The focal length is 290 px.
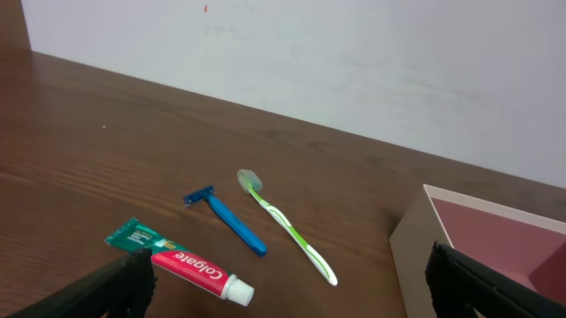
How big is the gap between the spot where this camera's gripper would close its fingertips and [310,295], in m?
0.209

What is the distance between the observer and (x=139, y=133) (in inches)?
17.39

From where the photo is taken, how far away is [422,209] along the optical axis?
30.8 cm

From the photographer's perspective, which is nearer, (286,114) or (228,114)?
(228,114)

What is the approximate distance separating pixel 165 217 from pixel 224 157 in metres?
0.147

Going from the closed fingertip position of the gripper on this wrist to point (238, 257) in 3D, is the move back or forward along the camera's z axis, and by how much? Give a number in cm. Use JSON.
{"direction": "forward", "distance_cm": 20.0}

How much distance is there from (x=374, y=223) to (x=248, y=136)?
25.8 cm

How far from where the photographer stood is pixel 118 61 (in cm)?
60.5

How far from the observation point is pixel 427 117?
23.51 inches

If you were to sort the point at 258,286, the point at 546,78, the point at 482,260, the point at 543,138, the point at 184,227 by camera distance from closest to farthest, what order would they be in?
the point at 258,286 < the point at 184,227 < the point at 482,260 < the point at 546,78 < the point at 543,138

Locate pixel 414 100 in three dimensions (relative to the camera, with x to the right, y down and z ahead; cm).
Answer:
(26.2, -12.1, 58.2)

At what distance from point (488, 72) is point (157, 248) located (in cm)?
62.6

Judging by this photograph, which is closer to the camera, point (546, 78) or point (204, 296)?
point (204, 296)

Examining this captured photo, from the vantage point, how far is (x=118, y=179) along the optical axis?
349 millimetres

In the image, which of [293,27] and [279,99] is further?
[279,99]

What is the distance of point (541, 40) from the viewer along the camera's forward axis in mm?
504

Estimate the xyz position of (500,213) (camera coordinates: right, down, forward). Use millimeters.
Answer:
(247, 62, 327)

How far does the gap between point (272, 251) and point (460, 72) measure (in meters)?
0.497

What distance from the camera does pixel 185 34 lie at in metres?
0.564

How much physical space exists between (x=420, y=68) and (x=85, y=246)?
58.8 centimetres

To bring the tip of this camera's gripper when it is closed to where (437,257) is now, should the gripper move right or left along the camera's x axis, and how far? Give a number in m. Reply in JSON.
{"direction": "right", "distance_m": 0.048}

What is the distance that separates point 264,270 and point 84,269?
161 millimetres

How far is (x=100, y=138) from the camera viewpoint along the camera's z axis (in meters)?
0.410

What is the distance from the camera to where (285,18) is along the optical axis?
20.90 inches

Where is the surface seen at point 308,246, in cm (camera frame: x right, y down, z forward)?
(2.5, 9.6, 31.6)

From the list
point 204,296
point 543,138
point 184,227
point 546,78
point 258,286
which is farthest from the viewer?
point 543,138

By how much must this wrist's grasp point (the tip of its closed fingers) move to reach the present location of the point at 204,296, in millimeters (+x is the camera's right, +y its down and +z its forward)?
(-71, 87, 157)
